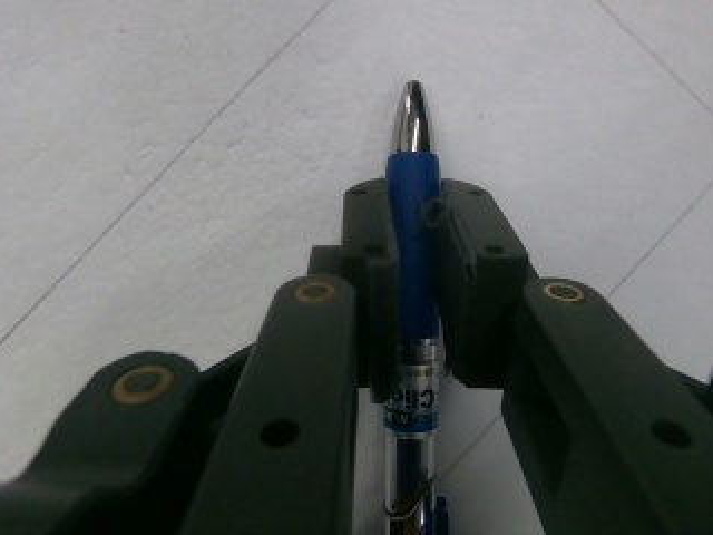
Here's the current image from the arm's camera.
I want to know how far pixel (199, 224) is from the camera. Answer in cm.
11.0 centimeters or so.
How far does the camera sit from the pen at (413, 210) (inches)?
Looks like 3.7 inches.
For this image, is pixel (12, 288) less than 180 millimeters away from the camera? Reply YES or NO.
YES
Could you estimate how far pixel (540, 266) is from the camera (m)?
0.107 meters from the camera.
